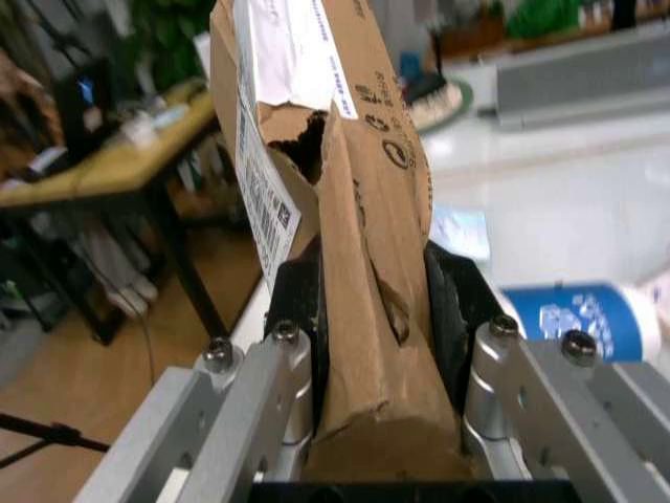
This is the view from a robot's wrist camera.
> Determine whether the white paper cup at (586, 320) is positioned at a distance of less than 130 mm from the camera. True or false?
false
> Tell me if the point at (632, 240) is nearer to the camera than 720 mm. True or false?
true
> What's the z-distance of the point at (136, 281) from the camera, in millimetres? No need to be exact.
~1876 mm
> Straight-line distance, the white paper cup at (586, 320) to the point at (394, 38), in millimetres? No need to be exact.
~2388 mm
> Which is at a greater distance from the camera, the point at (473, 38) or the point at (592, 58)?
the point at (473, 38)
> hey which is further back, the point at (112, 152) or the point at (394, 38)
the point at (394, 38)
> Is the separation between the point at (508, 144) and the camera under 300 mm? True or false?
false
> Estimate the true distance between the point at (592, 58) and the point at (632, 240). (in millimetres) No need to be exact.
~388 mm
